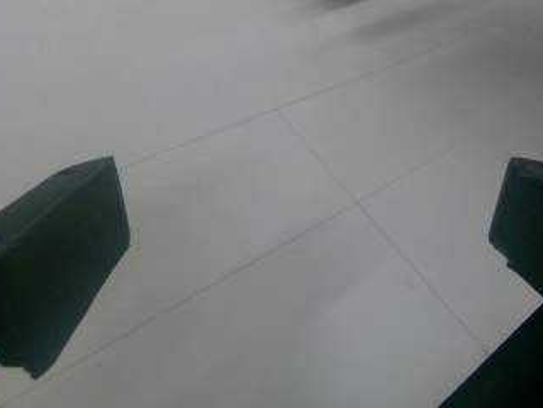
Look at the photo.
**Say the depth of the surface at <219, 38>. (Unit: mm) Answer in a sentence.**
Seen from the camera, the surface at <219, 38> lies at a depth of 307 mm.

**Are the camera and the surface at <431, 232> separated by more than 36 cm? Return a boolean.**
False

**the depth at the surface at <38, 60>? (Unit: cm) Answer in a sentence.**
The surface at <38, 60> lies at roughly 27.0 cm from the camera.

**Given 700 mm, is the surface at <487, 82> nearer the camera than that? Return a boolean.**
True

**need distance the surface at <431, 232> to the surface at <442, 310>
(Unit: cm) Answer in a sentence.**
The estimated distance from the surface at <442, 310> to the surface at <431, 232> is 4.9 cm.

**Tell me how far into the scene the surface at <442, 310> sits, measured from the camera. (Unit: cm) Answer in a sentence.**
Measured from the camera, the surface at <442, 310> is 19.7 cm away.

